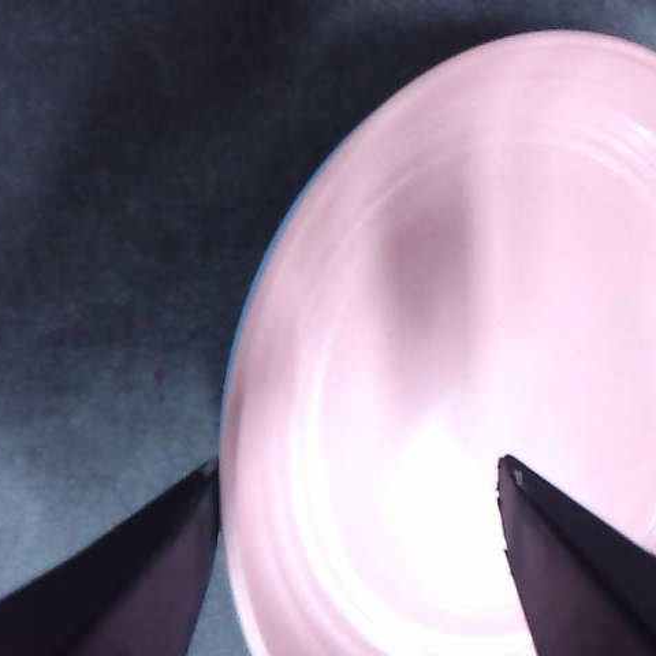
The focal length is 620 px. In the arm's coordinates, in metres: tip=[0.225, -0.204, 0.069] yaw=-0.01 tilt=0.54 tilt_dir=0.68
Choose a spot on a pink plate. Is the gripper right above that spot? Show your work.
Pink plate: at (529, 315)
Going straight down, the gripper lands at: (312, 446)
Offset right in the image ≈ 0.071 m
Offset up in the image ≈ 0.032 m
Image right, in the arm's axes = (cos(yaw), sin(yaw)) = (cos(-0.01), sin(-0.01)) = (1.000, -0.010)
Image up, in the arm's axes = (-sin(yaw), cos(yaw)) = (0.010, 1.000)
Move = offset right × image right + offset up × image up = 0.071 × (1.000, -0.010) + 0.032 × (0.010, 1.000) = (0.071, 0.031) m
Goal = tip + move = (0.225, -0.204) + (0.071, 0.031) = (0.296, -0.173) m
Length of the move = √(0.071² + 0.031²) = 0.077 m
Lined up (within 0.02 m)? 0.077 ≥ 0.02, so no
